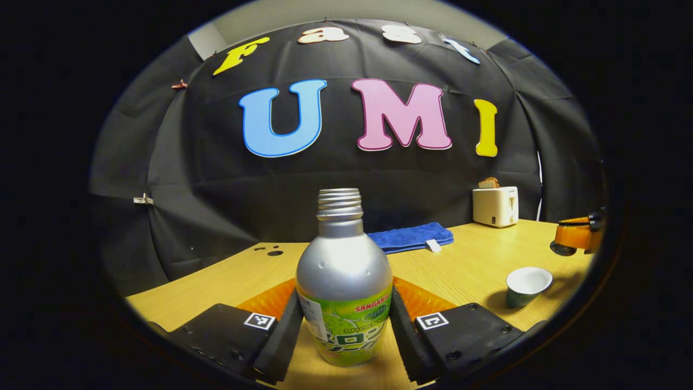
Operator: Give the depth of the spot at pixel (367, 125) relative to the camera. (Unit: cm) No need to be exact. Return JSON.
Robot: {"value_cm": 53}
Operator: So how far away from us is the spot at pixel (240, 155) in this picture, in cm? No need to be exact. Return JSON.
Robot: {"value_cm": 53}
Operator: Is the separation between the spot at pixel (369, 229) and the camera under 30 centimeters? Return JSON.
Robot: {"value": false}
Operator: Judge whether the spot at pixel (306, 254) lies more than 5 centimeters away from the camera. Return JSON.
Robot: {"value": true}
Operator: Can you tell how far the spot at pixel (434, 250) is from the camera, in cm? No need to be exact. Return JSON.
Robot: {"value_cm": 44}
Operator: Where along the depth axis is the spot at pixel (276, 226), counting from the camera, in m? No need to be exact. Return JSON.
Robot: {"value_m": 0.62}
